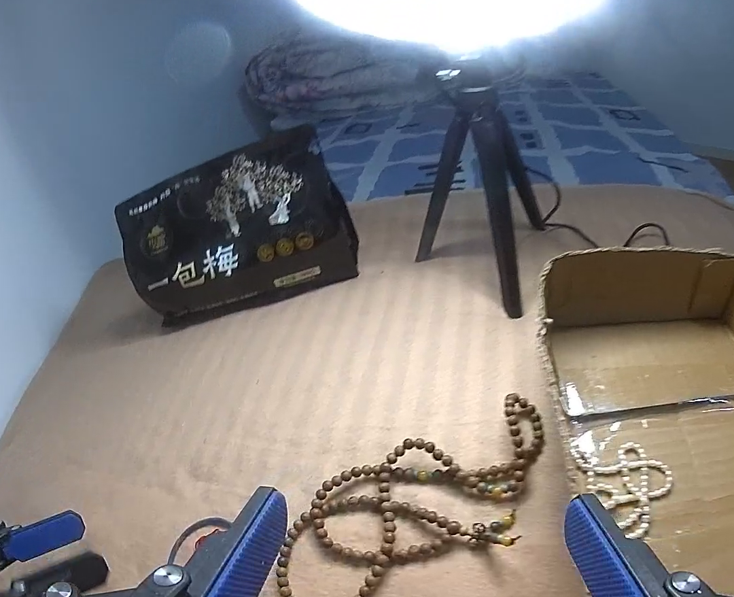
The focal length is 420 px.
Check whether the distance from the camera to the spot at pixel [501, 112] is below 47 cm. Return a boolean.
true
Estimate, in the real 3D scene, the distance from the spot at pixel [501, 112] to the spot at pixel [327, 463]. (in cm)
about 28.6 cm
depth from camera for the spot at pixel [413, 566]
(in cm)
about 18.6 cm
